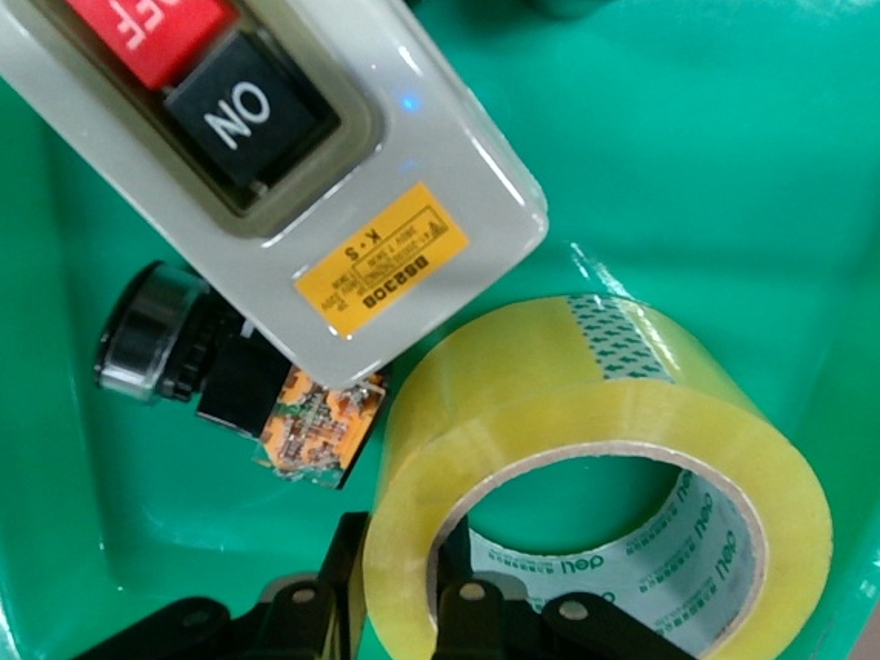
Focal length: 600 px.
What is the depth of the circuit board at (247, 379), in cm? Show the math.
Real span ≈ 6.5 cm
Edges: (110, 312), (367, 439)
Apparent span = √((367 - 110)² + (439 - 312)²) = 287 px
Distance = focal length · real span / apparent span = 600 · 6.5 / 287 = 13.6 cm
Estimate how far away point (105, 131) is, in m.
0.094
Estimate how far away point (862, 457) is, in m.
0.160
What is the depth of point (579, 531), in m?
0.191
